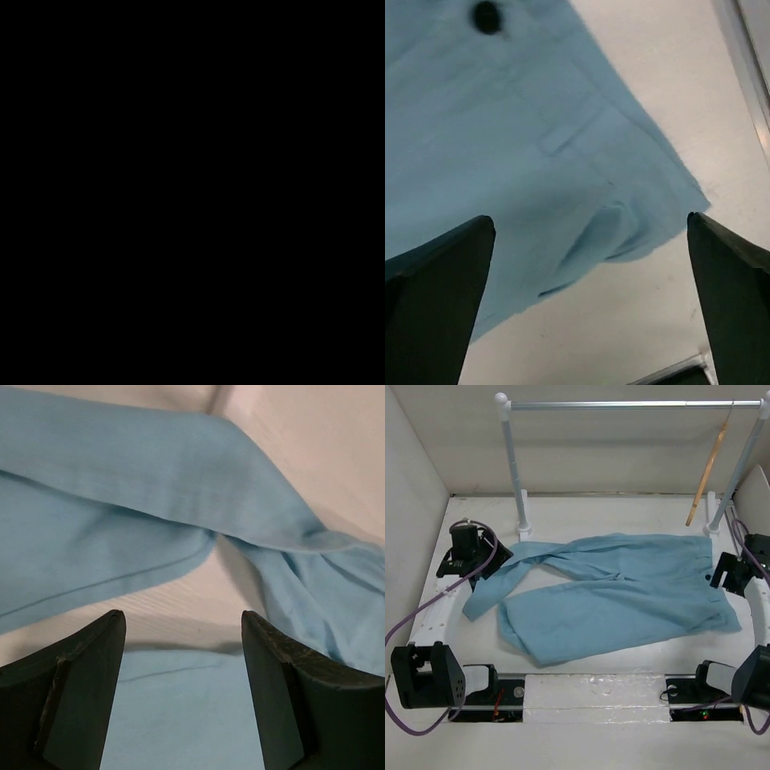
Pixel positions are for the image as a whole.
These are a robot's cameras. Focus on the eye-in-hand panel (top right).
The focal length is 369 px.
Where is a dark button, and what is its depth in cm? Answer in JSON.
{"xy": [486, 16], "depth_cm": 22.8}
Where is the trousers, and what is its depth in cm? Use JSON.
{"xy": [443, 134], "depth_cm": 24.9}
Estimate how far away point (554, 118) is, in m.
0.25
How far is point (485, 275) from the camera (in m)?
0.14
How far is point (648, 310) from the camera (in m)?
0.30
